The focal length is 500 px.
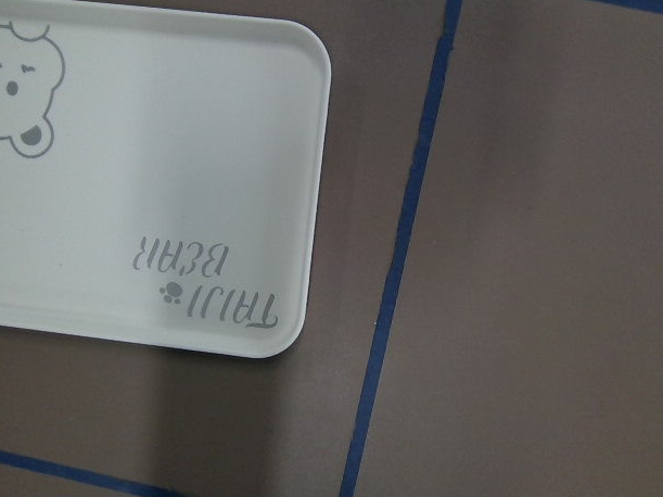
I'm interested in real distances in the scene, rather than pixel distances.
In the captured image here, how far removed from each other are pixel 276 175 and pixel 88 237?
0.139 metres

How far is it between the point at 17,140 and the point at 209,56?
14.6 centimetres

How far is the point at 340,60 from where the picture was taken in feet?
1.086

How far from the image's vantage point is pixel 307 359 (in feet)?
1.150

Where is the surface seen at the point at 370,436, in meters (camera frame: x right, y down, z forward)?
(0.028, 0.133, 0.354)

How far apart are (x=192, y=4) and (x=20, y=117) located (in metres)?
0.142

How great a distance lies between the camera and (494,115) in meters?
0.330

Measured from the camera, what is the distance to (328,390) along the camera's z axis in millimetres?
352

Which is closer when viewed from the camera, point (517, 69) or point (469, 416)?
point (517, 69)

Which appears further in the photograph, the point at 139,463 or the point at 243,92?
the point at 139,463

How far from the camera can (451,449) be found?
352 millimetres

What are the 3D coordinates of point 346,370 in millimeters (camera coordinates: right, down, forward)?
(11, 85, 350)

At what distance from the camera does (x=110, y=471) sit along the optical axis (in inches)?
14.41

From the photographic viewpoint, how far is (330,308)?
13.63 inches

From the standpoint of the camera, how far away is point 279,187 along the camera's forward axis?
33.9 cm

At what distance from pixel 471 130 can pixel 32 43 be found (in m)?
0.302

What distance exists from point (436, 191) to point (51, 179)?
0.868 feet

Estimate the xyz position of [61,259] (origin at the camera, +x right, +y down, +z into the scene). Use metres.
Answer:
(-0.189, 0.008, 0.352)

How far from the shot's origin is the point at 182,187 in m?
0.343

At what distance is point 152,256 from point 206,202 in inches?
2.13

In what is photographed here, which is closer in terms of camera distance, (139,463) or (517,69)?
(517,69)
